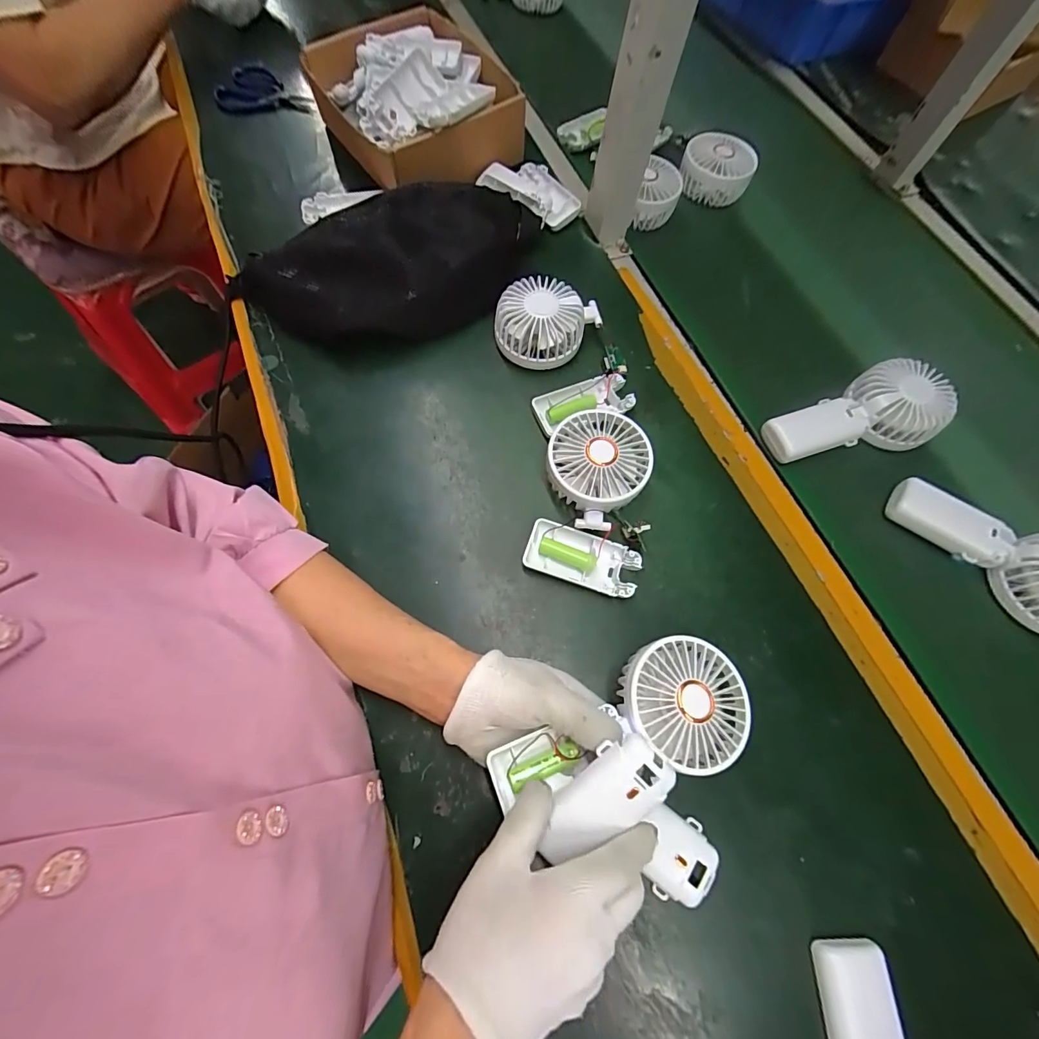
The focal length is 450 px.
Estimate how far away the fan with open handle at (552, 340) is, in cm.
43.9
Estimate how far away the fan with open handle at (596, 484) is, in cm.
38.7
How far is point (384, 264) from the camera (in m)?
0.41
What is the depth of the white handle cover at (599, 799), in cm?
27.6
